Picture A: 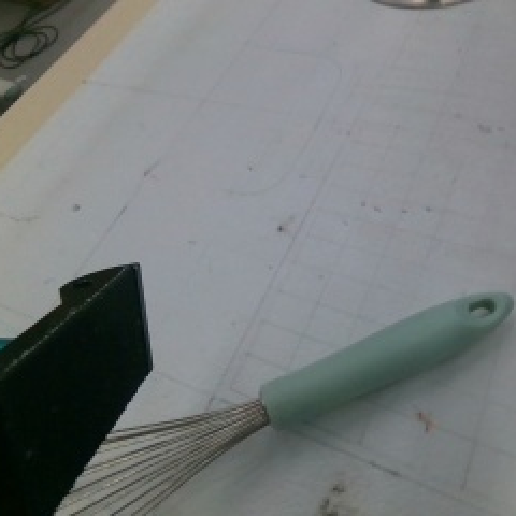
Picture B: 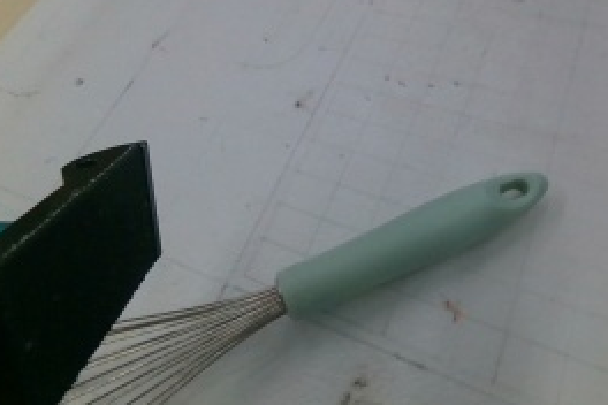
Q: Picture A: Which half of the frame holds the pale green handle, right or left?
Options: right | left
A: right
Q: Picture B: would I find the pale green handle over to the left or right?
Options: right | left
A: right
